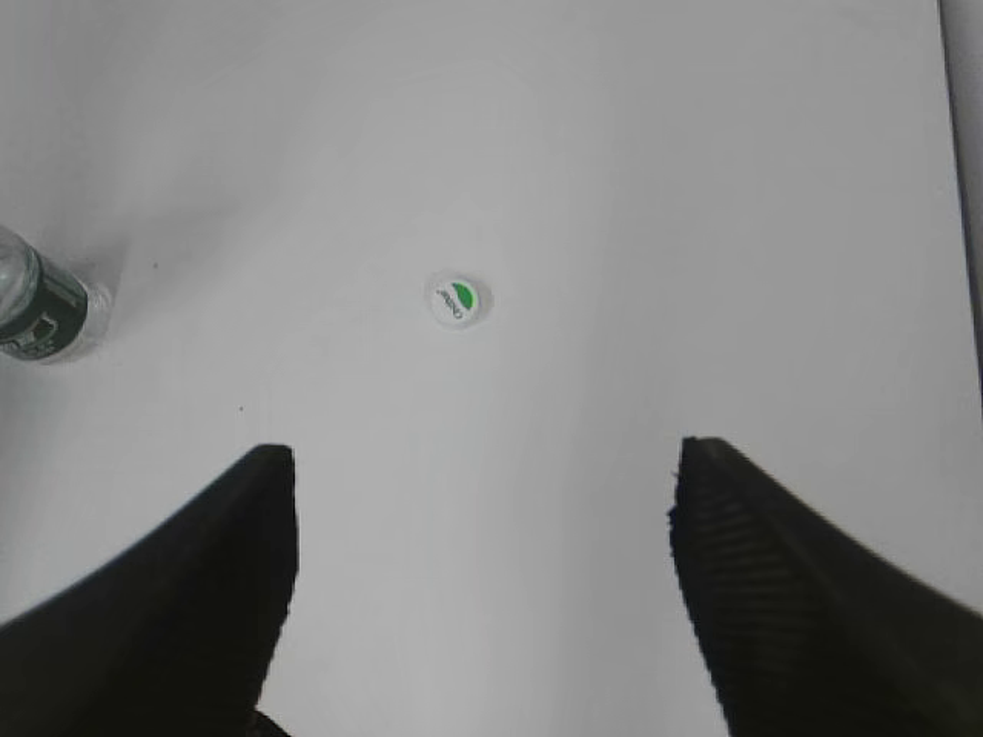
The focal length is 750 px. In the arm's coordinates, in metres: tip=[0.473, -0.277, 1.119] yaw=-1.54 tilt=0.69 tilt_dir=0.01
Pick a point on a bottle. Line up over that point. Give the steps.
Bottle: at (52, 315)
Where the gripper would land: (467, 534)
Error right in the picture ~ -0.232 m
Error up in the picture ~ 0.121 m
Picture right, in the arm's axes = (cos(yaw), sin(yaw)) = (cos(-1.54), sin(-1.54)) = (0.031, -1.000)
Picture up, in the arm's axes = (-sin(yaw), cos(yaw)) = (1.000, 0.031)
Move = error right * picture right + error up * picture up = -0.232 * (0.031, -1.000) + 0.121 * (1.000, 0.031) = (0.114, 0.236) m
Goal = tip + move = (0.473, -0.277) + (0.114, 0.236) = (0.587, -0.041) m
Distance to move = sqrt(0.114**2 + 0.236**2) = 0.262 m
Lined up before the move (within 0.02 m)? 0.262 >= 0.02, so no
